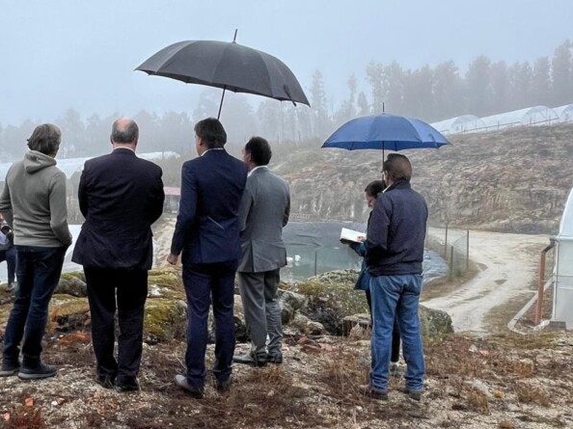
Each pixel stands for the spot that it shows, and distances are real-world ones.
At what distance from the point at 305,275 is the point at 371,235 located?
16576 millimetres

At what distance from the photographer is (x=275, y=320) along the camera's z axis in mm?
5663

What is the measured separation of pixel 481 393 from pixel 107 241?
337cm

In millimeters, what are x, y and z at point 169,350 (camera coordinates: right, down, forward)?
(-1161, 1332, 5784)

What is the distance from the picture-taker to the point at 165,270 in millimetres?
9171

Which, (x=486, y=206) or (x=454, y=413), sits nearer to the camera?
(x=454, y=413)

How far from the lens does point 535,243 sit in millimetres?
29030

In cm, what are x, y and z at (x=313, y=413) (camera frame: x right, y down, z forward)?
(18, 143, 442)

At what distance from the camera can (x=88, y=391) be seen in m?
4.30

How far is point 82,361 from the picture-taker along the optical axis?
198 inches

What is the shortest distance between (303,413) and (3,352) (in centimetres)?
238

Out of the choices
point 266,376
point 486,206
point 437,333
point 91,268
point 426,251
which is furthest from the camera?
point 486,206

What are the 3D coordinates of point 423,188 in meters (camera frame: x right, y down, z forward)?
(9.16, -1.84, 40.95)

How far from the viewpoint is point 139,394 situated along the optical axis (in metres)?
4.39

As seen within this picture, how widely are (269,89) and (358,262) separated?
17.4 metres

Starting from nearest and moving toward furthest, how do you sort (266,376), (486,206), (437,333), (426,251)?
(266,376)
(437,333)
(426,251)
(486,206)

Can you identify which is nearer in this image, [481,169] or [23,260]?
[23,260]

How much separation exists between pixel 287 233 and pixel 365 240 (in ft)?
84.7

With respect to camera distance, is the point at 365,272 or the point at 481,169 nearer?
the point at 365,272

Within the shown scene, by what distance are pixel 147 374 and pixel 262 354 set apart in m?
1.09

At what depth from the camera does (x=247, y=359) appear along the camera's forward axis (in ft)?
18.2

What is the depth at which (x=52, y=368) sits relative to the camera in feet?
14.9

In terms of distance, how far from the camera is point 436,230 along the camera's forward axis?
34.3 metres
